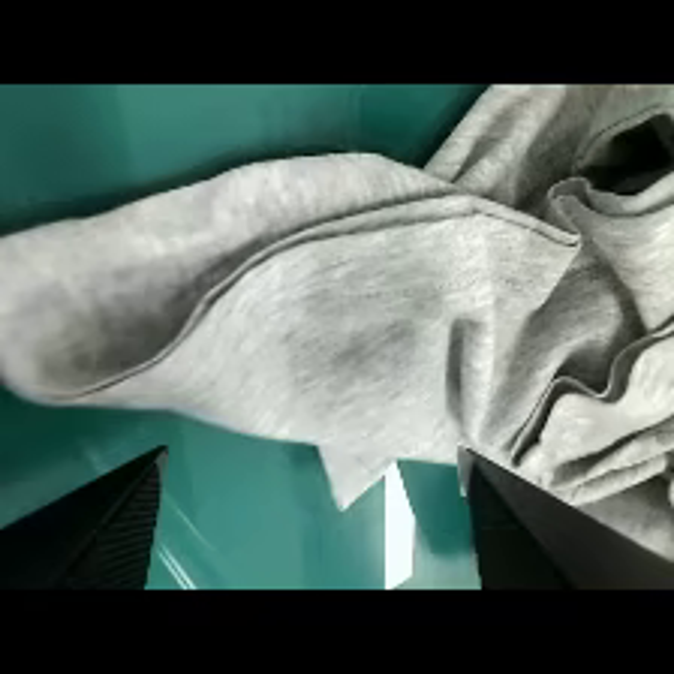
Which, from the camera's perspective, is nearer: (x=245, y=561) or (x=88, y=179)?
(x=88, y=179)

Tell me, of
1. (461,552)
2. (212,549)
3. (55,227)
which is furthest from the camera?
(461,552)

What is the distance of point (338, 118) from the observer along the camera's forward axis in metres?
0.16

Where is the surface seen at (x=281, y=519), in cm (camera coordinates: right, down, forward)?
(-0.9, 4.6, 19.3)

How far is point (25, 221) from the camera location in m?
0.13

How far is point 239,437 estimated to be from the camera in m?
0.17

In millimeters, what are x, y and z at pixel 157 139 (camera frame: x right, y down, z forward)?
(-29, -39, 136)

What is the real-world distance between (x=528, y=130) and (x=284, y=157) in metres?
0.07

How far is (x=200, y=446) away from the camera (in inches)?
6.61

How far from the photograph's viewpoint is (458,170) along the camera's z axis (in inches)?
7.07

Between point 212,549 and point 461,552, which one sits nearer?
point 212,549

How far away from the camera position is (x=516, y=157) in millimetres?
187

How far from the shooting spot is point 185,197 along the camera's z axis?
0.462 ft

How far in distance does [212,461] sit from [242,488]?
0.044 ft

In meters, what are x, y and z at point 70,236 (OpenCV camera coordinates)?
(-0.044, -0.020, 0.131)

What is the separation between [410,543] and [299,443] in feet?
0.22

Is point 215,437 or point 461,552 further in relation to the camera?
point 461,552

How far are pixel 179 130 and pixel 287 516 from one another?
0.344 feet

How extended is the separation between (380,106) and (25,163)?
0.255ft

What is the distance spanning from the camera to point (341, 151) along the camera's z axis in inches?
6.30

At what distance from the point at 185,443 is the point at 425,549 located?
107 mm

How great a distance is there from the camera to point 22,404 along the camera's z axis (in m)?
0.14

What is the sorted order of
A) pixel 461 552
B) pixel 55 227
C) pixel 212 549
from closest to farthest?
pixel 55 227 < pixel 212 549 < pixel 461 552
